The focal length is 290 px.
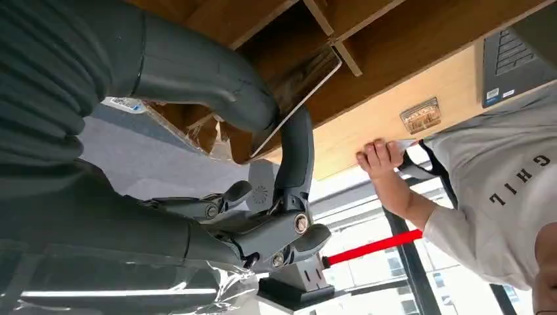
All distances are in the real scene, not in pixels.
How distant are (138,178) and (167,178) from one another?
0.21 meters

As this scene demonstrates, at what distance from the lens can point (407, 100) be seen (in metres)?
0.43

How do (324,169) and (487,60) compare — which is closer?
(487,60)

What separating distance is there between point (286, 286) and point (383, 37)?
1177 mm

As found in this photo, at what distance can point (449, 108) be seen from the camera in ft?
1.57

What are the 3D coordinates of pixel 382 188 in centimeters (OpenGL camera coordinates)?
(26.7, -7.4, -73.0)

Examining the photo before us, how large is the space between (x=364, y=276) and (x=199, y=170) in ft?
8.64

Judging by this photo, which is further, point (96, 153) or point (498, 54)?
point (96, 153)

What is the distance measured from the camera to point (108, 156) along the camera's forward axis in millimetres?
1762

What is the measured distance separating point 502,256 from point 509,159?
23.9 cm

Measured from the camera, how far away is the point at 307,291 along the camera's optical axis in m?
1.13

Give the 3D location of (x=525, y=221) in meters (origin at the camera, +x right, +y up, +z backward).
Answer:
(0.566, -0.142, -0.645)

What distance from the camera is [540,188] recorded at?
25.21 inches

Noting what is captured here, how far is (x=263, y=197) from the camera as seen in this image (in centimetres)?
138.9

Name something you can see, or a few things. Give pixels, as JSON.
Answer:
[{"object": "card", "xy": [298, 92]}]

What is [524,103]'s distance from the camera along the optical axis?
0.70 m

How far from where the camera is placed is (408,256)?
304.0 centimetres

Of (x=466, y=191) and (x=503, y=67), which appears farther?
(x=466, y=191)
